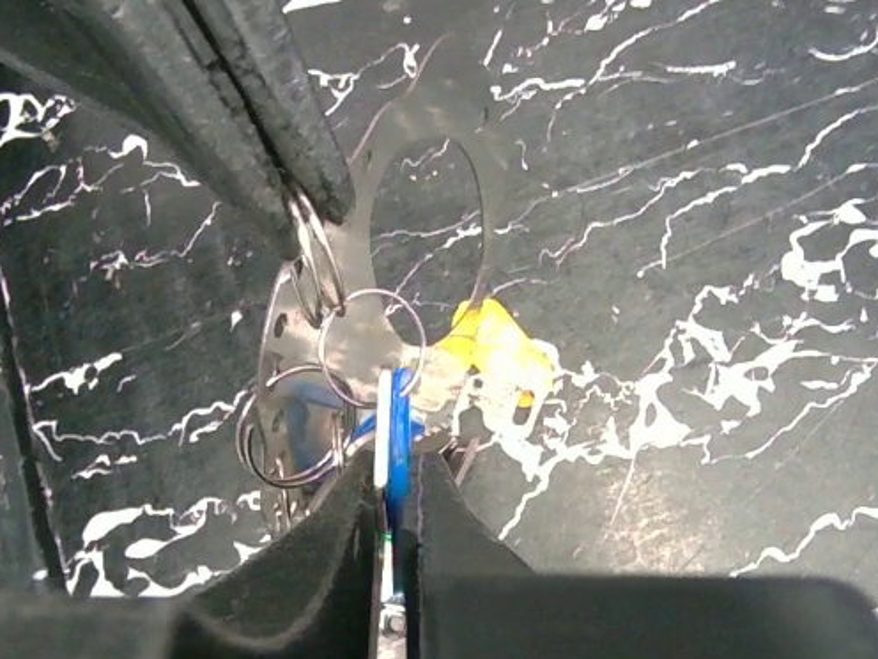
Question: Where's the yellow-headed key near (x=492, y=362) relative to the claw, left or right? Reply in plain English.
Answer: right

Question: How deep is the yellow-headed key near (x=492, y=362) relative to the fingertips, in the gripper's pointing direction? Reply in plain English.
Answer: 4.5 inches more.

